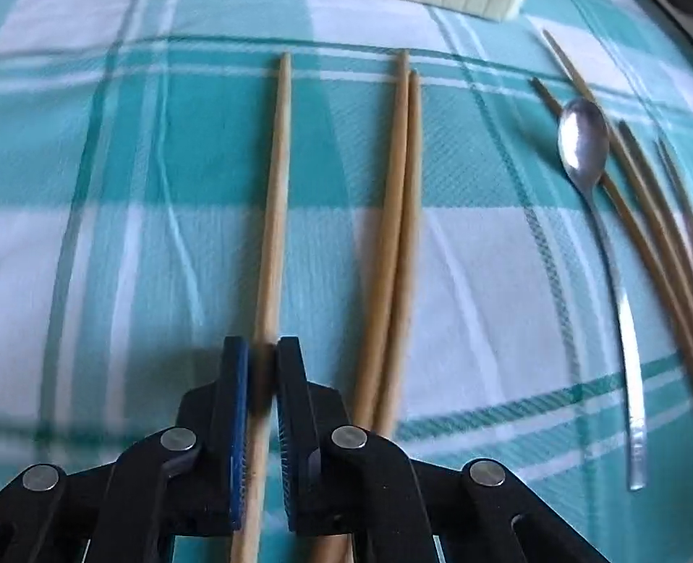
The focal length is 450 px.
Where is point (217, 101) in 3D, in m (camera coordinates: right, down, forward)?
(-0.052, -0.074, 0.168)

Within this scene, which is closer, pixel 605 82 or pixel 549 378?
pixel 549 378

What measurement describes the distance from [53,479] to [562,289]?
0.18 m

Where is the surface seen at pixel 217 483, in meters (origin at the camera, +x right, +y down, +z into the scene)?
(-0.020, 0.035, 0.068)

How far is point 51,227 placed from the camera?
12.9cm

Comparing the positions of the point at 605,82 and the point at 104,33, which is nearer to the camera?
the point at 104,33

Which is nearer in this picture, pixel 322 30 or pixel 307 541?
pixel 307 541

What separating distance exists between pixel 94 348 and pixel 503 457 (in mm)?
134

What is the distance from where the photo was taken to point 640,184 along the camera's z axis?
0.687 ft

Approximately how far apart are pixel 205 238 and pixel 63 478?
0.316 ft

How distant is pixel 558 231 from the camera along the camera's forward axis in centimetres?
18.1

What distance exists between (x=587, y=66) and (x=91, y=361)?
34.2 centimetres

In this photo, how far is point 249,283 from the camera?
139 millimetres

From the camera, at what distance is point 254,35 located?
0.633 ft

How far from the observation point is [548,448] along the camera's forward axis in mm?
139

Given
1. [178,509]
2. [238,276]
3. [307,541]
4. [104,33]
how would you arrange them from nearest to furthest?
[178,509], [307,541], [238,276], [104,33]

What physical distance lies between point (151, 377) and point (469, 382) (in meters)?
0.10

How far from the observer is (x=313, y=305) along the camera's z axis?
0.14m

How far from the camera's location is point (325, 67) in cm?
19.2

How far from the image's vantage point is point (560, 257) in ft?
0.57

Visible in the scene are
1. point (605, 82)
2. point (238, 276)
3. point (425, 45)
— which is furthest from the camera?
point (605, 82)

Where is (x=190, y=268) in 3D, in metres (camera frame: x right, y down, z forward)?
(-0.049, -0.004, 0.136)

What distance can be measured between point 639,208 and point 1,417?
29.6cm
